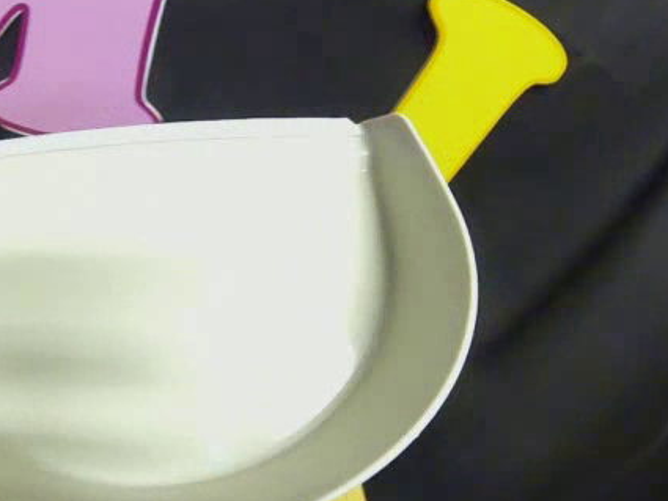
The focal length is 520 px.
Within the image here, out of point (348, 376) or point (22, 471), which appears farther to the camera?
point (348, 376)

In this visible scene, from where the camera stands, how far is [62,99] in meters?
0.33

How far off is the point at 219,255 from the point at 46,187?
7.5 centimetres

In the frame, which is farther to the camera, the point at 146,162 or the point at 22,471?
the point at 146,162

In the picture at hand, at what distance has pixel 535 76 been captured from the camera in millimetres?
411

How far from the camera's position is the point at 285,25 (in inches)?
13.09

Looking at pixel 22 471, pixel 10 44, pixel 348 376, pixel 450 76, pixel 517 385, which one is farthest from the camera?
pixel 517 385

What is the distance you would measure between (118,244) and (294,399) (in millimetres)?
89

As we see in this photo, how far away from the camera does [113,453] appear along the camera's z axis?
0.448 ft

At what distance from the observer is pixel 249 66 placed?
0.35 metres

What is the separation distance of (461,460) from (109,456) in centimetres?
74.8

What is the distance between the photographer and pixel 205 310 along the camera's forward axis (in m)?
0.17

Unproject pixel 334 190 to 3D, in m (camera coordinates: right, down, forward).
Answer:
(0.001, -0.026, 0.198)

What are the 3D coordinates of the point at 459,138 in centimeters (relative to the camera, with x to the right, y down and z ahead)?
(12.2, -11.4, 45.0)

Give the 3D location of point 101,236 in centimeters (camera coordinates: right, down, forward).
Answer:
(-8.4, -0.7, 16.9)

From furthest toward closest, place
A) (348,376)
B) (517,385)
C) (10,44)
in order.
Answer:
(517,385), (10,44), (348,376)

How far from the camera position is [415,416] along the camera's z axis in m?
0.13

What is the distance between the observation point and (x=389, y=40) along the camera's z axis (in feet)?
1.18

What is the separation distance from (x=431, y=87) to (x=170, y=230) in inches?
12.09

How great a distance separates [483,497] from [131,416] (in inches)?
30.25

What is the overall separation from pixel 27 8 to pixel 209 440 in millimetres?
330

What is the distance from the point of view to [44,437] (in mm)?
132

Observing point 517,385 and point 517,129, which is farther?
point 517,385
